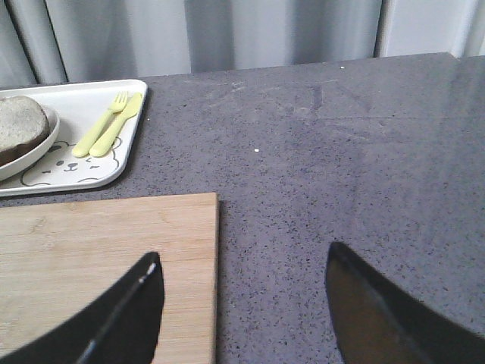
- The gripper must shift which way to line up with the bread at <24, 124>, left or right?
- left
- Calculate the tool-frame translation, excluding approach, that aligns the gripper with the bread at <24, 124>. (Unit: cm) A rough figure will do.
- 27 centimeters left, then 3 centimeters down
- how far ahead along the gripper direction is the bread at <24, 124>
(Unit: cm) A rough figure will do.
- approximately 35 centimeters
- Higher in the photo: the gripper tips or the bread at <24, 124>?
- the bread at <24, 124>
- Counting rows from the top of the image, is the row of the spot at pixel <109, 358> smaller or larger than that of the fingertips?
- larger
